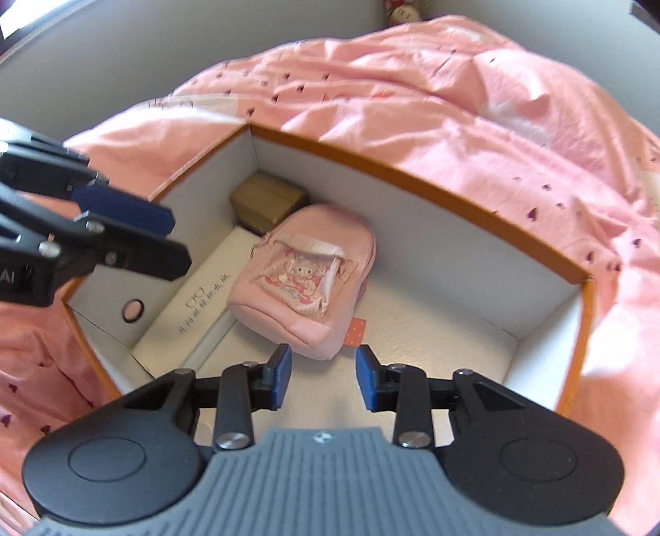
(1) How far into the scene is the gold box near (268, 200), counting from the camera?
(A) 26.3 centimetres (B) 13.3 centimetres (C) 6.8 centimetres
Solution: (A) 26.3 centimetres
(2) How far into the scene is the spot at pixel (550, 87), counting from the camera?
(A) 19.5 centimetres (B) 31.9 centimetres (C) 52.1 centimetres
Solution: (B) 31.9 centimetres
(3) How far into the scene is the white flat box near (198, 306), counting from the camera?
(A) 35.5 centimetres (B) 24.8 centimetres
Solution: (B) 24.8 centimetres
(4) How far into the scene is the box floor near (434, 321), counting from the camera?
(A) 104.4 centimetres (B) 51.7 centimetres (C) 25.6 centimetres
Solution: (C) 25.6 centimetres
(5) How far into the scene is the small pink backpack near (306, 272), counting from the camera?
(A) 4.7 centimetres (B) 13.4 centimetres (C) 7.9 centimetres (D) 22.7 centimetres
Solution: (D) 22.7 centimetres
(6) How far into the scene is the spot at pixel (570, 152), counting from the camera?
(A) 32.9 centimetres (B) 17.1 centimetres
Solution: (A) 32.9 centimetres
